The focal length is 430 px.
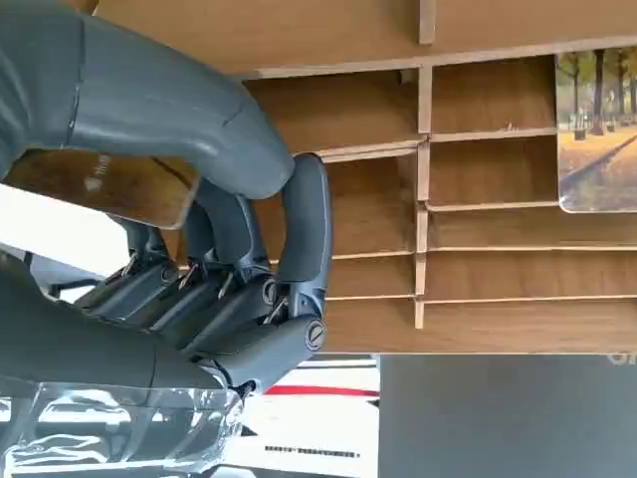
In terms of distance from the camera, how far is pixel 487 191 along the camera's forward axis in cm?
15.3

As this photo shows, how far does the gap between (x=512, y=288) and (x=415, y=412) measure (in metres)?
0.14

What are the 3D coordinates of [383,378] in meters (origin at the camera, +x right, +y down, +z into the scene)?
(0.045, 0.099, 0.306)

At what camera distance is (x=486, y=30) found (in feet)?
0.38

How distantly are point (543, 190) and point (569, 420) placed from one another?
194 millimetres

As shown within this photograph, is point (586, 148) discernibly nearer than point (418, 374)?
Yes

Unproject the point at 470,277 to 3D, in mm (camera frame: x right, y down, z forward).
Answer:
(66, 17, 192)

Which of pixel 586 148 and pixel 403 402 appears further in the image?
pixel 403 402

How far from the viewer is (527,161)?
154mm

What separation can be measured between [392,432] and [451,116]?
0.23m

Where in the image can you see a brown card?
(100, 183)

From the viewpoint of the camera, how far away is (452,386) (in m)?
0.29

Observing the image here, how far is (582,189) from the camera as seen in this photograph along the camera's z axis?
0.13 m

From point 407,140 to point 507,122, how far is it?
1.15 inches

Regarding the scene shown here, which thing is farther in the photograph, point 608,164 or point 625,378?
point 625,378

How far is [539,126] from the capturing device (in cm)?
13.1

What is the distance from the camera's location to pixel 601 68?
0.421 feet

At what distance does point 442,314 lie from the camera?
0.717 ft
